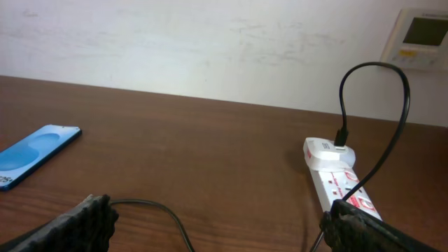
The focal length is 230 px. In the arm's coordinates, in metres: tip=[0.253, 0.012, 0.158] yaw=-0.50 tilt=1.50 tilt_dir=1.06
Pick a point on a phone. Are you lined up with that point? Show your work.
Phone: at (25, 156)
Spot straight below the gripper: below the image
Error right in the image ≈ -0.297 m
Error up in the image ≈ 0.216 m
Image right, in the arm's axes = (cos(yaw), sin(yaw)) = (cos(-0.50), sin(-0.50)) = (0.878, -0.479)
Image up, in the arm's axes = (-sin(yaw), cos(yaw)) = (0.479, 0.878)
Move = error right * image right + error up * image up = -0.297 * (0.878, -0.479) + 0.216 * (0.479, 0.878) = (-0.157, 0.332) m
New position = tip + move = (0.253, 0.012) + (-0.157, 0.332) = (0.096, 0.344) m
Distance to move = sqrt((-0.157)^2 + 0.332^2) = 0.367 m
Lined up (within 0.02 m)? 0.367 >= 0.02, so no
